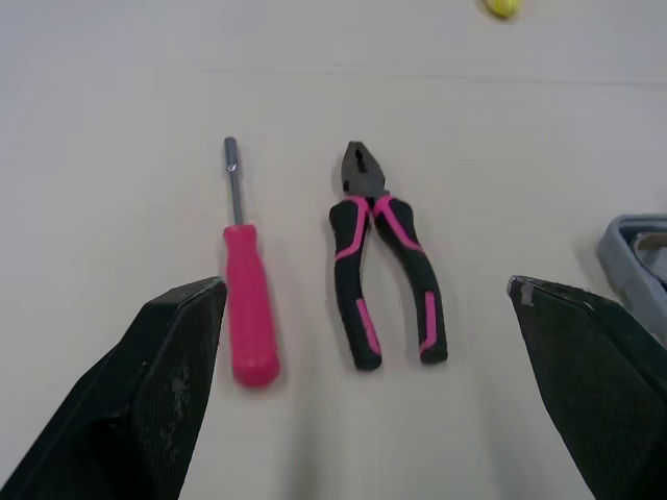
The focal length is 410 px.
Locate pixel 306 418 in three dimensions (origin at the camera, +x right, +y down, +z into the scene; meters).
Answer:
(-0.013, 0.071, 0.175)

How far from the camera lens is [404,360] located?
19.2cm

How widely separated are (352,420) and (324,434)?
1.3 cm

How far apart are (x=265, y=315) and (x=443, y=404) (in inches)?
3.45

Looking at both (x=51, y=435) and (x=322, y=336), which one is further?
(x=322, y=336)

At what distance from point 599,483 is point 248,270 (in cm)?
15.6

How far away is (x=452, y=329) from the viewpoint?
204mm

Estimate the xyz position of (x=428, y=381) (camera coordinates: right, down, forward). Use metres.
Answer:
(0.042, 0.059, 0.187)

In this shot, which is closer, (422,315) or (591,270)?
(422,315)

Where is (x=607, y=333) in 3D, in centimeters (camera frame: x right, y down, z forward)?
(4.5, 1.4, 6.8)

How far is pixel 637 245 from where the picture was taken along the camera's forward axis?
22.1 cm

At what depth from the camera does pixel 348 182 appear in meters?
0.245

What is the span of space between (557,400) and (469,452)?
0.097 metres

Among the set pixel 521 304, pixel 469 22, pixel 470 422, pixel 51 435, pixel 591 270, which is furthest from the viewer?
pixel 469 22

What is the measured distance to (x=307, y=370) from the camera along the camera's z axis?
0.187 m

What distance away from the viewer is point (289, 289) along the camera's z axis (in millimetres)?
211

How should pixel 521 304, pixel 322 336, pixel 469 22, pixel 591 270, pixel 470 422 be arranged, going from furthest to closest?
pixel 469 22, pixel 591 270, pixel 322 336, pixel 470 422, pixel 521 304

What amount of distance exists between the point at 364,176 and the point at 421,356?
114mm

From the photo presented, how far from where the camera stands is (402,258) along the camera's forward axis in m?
0.213

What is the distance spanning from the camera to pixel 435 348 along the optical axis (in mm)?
180

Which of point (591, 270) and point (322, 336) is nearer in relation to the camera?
point (322, 336)

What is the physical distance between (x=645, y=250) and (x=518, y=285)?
18.1 centimetres

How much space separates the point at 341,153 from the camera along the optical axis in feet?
0.913
